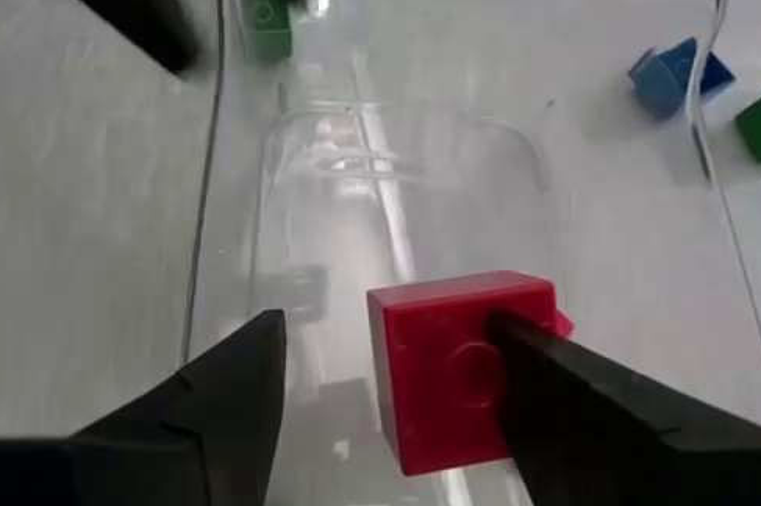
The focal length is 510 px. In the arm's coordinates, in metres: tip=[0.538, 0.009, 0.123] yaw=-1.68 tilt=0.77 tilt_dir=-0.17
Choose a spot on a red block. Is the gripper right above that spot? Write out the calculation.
Red block: pixel (464, 369)
Where the gripper would land: (382, 338)
Offset right in the picture ≈ 0.012 m
Offset up in the picture ≈ -0.009 m
Picture right, in the arm's axes = (cos(yaw), sin(yaw)) = (cos(-1.68), sin(-1.68)) = (-0.109, -0.994)
Picture up, in the arm's axes = (-sin(yaw), cos(yaw)) = (0.994, -0.109)
Move = offset right * picture right + offset up * picture up = 0.012 * (-0.109, -0.994) + (-0.009) * (0.994, -0.109) = (-0.010, -0.011) m
Goal = tip + move = (0.538, 0.009) + (-0.010, -0.011) = (0.528, -0.002) m
Length of the move = sqrt((-0.010)^2 + (-0.011)^2) = 0.015 m
Lined up (within 0.02 m)? 0.015 < 0.02, so yes
